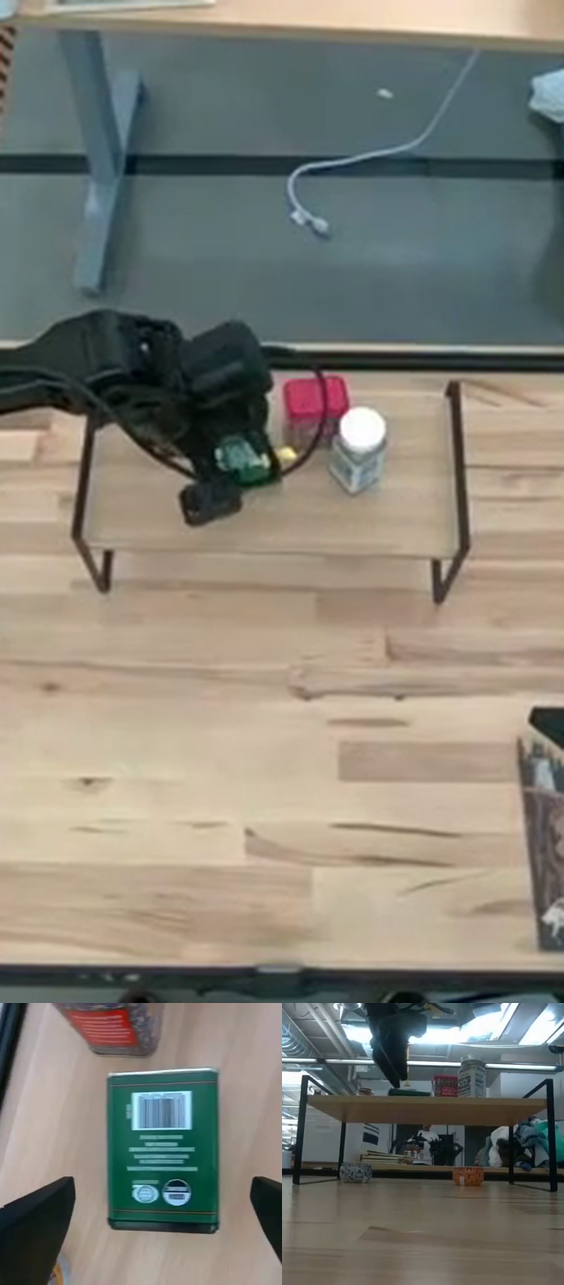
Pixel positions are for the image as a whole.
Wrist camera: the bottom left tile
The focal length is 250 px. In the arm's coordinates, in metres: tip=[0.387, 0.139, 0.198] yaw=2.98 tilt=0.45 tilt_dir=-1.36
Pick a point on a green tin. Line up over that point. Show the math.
Green tin: at (164, 1148)
Spot straight below the gripper: (160, 1187)
Gap right in the image ≈ 0.003 m
Gap up in the image ≈ 0.020 m
Image right, in the arm's axes = (cos(yaw), sin(yaw)) = (cos(2.98), sin(2.98)) = (-0.987, 0.161)
Image up, in the arm's axes = (-sin(yaw), cos(yaw)) = (-0.161, -0.987)
Move = gap right × image right + gap up × image up = 0.003 × (-0.987, 0.161) + 0.020 × (-0.161, -0.987) = (-0.006, -0.019) m
Target = tip + move = (0.387, 0.139) + (-0.006, -0.019) = (0.381, 0.120) m
Distance to move = √((-0.006)² + (-0.019)²) = 0.01992 m
Lined up already (within 0.02 m)? 0.01992 < 0.02, so yes
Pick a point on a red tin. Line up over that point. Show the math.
Red tin: at (112, 1026)
Spot straight below the gripper: (160, 1187)
Gap right in the image ≈ -0.019 m
Gap up in the image ≈ 0.076 m
Image right, in the arm's axes = (cos(yaw), sin(yaw)) = (cos(2.98), sin(2.98)) = (-0.987, 0.161)
Image up, in the arm's axes = (-sin(yaw), cos(yaw)) = (-0.161, -0.987)
Move = gap right × image right + gap up × image up = -0.019 × (-0.987, 0.161) + 0.076 × (-0.161, -0.987) = (0.007, -0.078) m
Target = tip + move = (0.387, 0.139) + (0.007, -0.078) = (0.394, 0.061) m
Distance to move = √(0.007² + (-0.078)²) = 0.078 m
Lined up already (within 0.02 m)? 0.078 ≥ 0.02, so no
